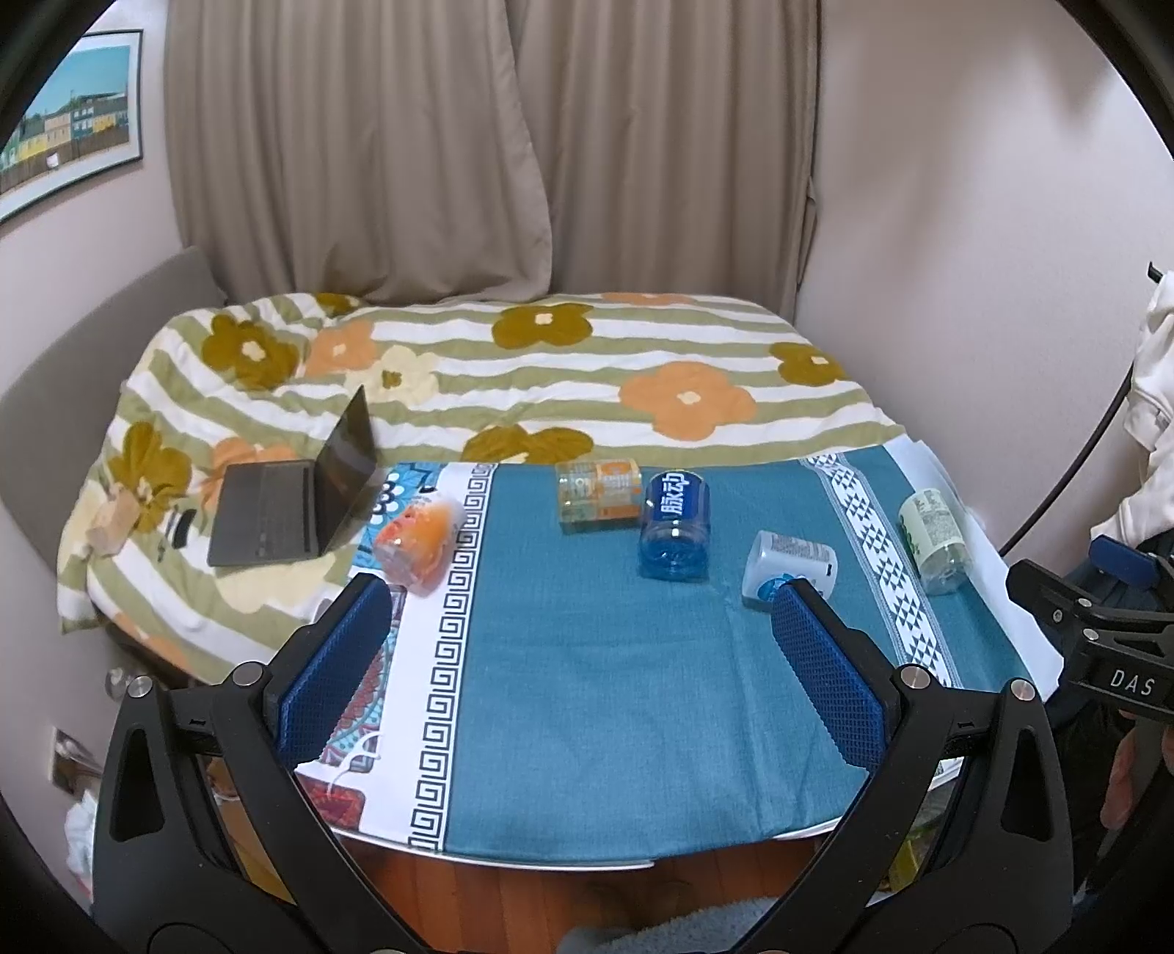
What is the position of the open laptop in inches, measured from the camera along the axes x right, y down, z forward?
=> (-20.9, 4.1, 27.7)
